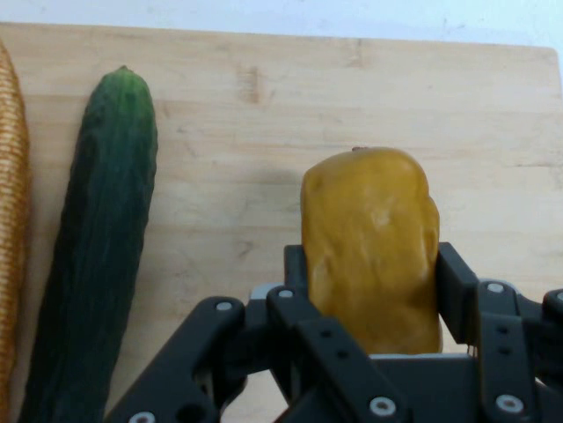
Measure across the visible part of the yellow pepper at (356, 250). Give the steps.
True size ≈ 4.5 cm
Edge pixels: (304, 252), (437, 249)
Size in the image = √((437 − 304)² + (252 − 249)²) = 133 px
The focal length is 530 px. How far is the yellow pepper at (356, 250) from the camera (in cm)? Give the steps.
Depth = focal length × true size ÷ size in the image = 530 × 4.5 ÷ 133 = 17.9 cm
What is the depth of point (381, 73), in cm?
32.3
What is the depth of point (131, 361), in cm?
26.9
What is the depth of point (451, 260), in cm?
17.5
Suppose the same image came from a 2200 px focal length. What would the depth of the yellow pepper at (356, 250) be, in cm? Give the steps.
Depth = focal length × true size ÷ size in the image = 2200 × 4.5 ÷ 133 = 74.4 cm
